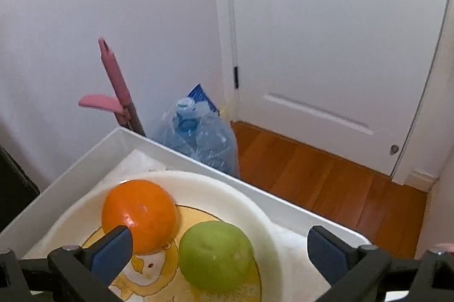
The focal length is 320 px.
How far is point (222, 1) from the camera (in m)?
1.114
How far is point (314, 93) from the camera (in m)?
1.182
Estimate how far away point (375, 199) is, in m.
1.150
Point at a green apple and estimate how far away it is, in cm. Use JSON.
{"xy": [214, 251], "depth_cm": 20.2}
